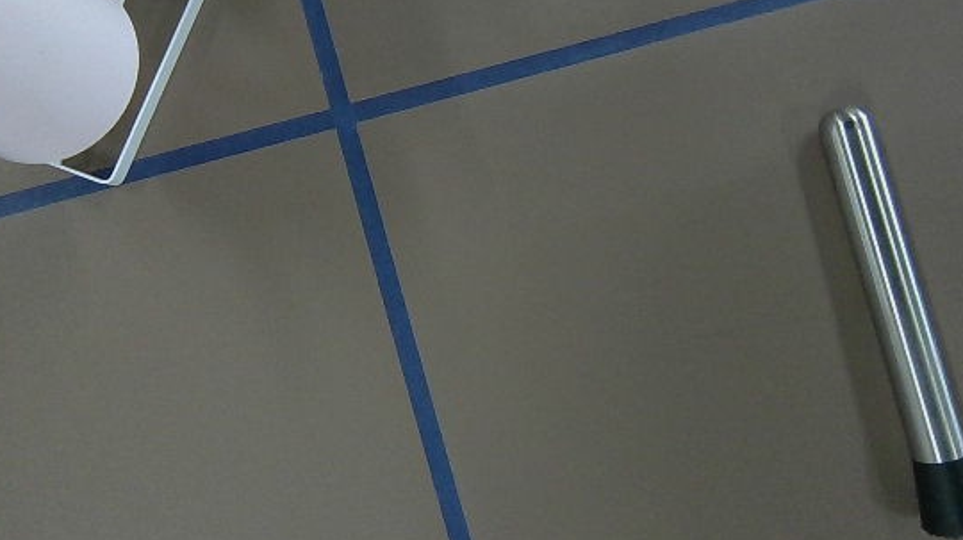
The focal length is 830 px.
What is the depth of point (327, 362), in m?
0.40
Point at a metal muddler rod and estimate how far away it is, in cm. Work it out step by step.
Location: (954, 510)
Opposite edges: (832, 114), (962, 535)
Span in pixels = √((962 − 832)² + (535 − 114)²) = 441 px
True span ≈ 20.7 cm
Depth = focal length × true span / span in pixels = 830 × 20.7 / 441 = 39.0 cm
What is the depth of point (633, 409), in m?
0.40
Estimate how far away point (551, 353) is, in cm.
40.3
